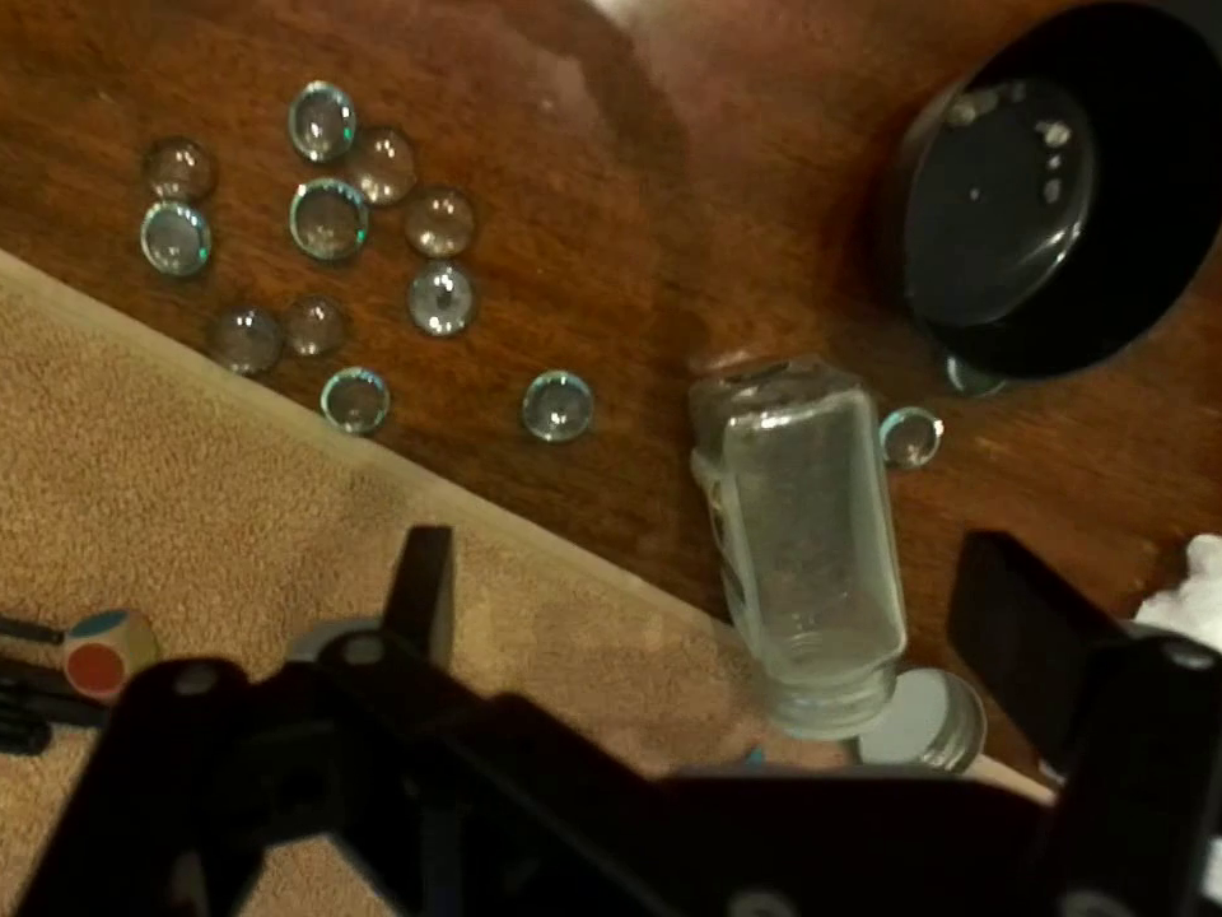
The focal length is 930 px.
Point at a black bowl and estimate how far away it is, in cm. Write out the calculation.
Pixel: (1166, 190)
Edge pixels: (978, 68), (1158, 320)
Span in pixels = √((1158 − 978)² + (320 − 68)²) = 310 px
Real span ≈ 8.1 cm
Depth = focal length × real span ÷ span in pixels = 930 × 8.1 ÷ 310 = 24.3 cm
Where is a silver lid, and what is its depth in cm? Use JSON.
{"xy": [926, 724], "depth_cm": 30.2}
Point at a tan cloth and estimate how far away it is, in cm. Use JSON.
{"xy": [21, 511], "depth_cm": 27.2}
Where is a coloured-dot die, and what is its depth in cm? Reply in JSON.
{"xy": [105, 657], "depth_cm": 26.5}
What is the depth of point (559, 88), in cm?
25.0
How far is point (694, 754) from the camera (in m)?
0.305
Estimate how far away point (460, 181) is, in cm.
25.5
